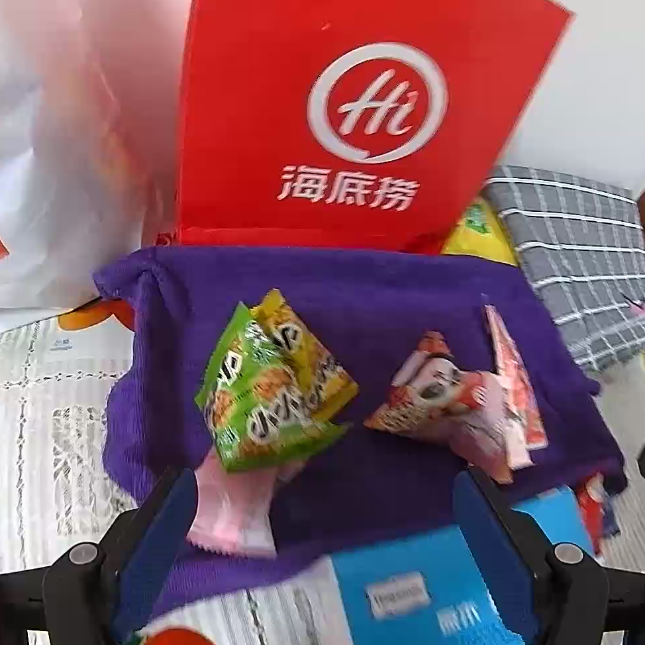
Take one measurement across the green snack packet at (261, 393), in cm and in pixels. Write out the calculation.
Actual size ≈ 4.8 cm
Endpoints: (212, 434), (291, 368)
Size in the image = √((291 - 212)² + (434 - 368)²) = 103 px
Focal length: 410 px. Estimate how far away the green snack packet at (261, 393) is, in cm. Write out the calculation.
Depth = focal length · actual size / size in the image = 410 · 4.8 / 103 = 19.1 cm
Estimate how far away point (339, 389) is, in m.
0.25
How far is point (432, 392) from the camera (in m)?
0.23
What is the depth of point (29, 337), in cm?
22.8
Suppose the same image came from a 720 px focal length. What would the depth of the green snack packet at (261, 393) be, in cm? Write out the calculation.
Depth = focal length · actual size / size in the image = 720 · 4.8 / 103 = 33.6 cm
